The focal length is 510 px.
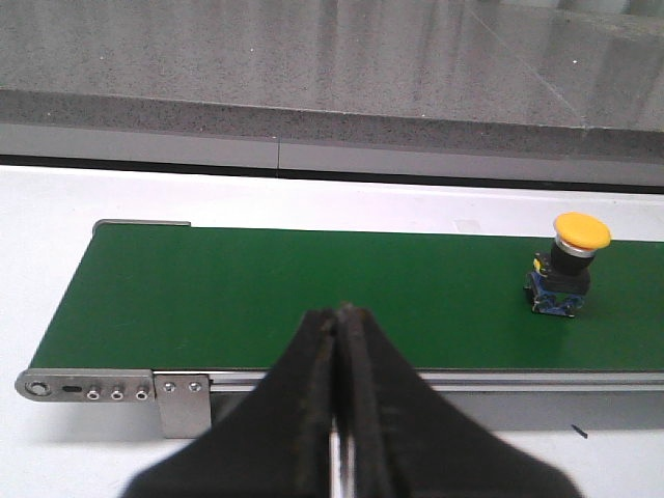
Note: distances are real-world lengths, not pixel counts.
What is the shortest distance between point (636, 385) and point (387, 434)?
369 millimetres

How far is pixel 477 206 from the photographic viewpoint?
2.073 ft

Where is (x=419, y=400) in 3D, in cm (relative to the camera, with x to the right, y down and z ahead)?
(1.3, 2.6, 7.7)

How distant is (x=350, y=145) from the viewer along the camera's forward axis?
623 millimetres

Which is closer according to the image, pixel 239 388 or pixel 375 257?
pixel 239 388

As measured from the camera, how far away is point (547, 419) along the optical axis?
0.40m

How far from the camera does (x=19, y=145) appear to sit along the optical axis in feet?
1.97

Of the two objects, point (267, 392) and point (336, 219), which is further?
point (336, 219)

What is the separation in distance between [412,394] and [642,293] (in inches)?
16.29

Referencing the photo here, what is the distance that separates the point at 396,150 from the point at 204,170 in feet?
0.79

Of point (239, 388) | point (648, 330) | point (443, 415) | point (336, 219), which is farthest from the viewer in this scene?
point (336, 219)

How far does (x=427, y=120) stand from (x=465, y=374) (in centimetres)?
34.2

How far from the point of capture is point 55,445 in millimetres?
344

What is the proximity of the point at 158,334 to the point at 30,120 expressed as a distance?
0.38m

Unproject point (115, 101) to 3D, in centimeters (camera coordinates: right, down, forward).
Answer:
(-24.0, -13.8, 56.7)

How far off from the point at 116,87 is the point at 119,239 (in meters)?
0.24

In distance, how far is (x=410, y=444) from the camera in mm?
66

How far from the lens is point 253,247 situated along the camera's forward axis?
1.388 ft

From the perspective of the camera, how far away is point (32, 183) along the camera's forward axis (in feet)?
1.91

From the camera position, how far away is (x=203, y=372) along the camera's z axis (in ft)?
1.05

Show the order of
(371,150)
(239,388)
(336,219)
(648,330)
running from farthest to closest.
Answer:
(371,150), (336,219), (648,330), (239,388)

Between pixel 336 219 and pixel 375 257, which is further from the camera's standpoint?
pixel 336 219

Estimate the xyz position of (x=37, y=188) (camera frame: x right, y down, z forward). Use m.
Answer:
(-0.330, -0.042, 0.574)
